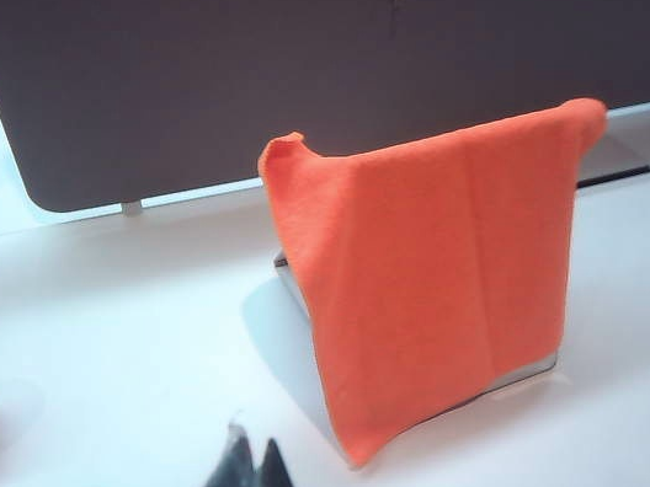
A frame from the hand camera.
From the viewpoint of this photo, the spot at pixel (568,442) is 46.9 centimetres away.
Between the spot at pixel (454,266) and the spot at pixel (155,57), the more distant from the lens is the spot at pixel (155,57).
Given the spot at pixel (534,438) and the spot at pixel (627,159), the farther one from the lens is the spot at pixel (627,159).
